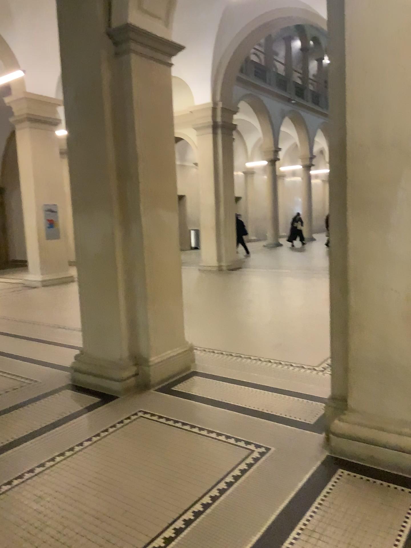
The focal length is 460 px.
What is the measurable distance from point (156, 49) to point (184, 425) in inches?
126

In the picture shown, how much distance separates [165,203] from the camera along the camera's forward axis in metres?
4.29

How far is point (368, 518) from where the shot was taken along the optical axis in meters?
2.33

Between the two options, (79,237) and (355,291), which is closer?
(355,291)

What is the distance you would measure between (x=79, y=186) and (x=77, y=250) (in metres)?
0.62

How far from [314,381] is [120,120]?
296cm

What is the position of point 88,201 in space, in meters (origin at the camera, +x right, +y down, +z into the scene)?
(-1.10, -0.63, 4.28)

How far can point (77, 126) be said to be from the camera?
4180mm

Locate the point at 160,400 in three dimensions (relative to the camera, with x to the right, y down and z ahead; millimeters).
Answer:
(-382, 1147, 3955)

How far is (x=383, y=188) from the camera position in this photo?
2.66 metres

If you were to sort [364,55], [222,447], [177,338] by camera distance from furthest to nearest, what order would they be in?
[177,338], [222,447], [364,55]

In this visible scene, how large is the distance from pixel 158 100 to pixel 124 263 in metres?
1.51

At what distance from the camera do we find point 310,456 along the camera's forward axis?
296 centimetres

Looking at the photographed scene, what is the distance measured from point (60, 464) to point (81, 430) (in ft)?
1.53

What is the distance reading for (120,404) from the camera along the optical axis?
388cm

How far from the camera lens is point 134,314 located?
421cm

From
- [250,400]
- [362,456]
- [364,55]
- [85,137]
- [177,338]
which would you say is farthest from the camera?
[177,338]

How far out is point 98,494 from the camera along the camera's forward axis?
2.63 m

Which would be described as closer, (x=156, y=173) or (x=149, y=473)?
(x=149, y=473)

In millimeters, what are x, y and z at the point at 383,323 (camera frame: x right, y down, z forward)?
(1071, 331, 2736)

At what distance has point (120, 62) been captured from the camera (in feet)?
13.0

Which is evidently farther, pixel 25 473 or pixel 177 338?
pixel 177 338

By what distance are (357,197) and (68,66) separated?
9.61 feet
